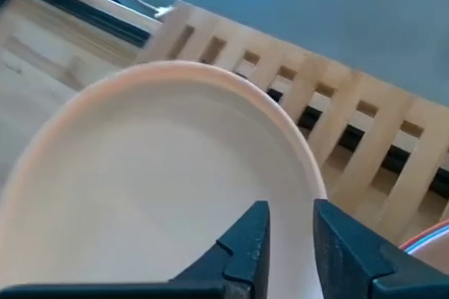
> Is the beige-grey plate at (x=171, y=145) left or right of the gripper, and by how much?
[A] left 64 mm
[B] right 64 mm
[A] left 64 mm
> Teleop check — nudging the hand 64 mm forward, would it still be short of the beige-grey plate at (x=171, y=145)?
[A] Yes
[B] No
[A] Yes
